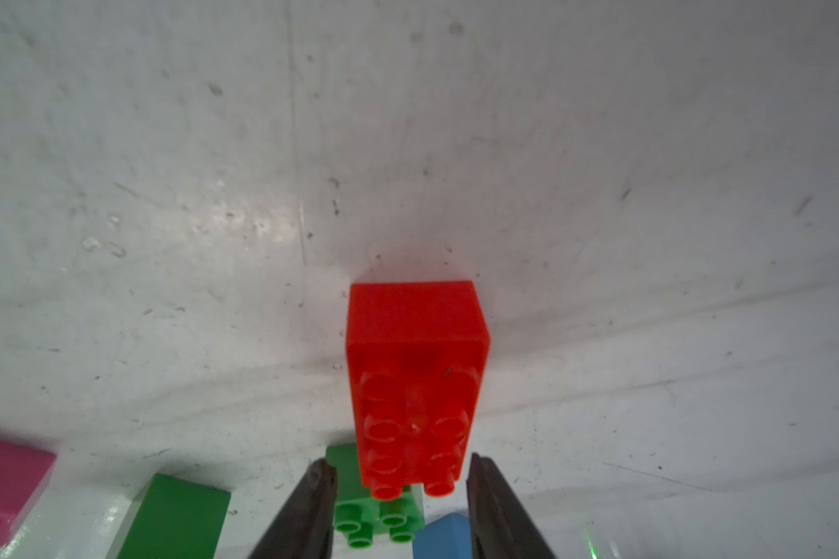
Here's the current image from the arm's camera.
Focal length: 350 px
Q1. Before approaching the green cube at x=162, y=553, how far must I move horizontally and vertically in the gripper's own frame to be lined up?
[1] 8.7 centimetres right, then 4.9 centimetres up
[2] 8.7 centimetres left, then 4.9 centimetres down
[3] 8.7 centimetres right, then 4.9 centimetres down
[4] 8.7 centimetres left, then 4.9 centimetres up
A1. [2] 8.7 centimetres left, then 4.9 centimetres down

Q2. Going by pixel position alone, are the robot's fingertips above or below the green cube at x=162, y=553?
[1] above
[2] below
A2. [1] above

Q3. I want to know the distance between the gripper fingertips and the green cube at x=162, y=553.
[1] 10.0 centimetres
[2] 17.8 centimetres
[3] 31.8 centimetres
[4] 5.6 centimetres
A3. [1] 10.0 centimetres

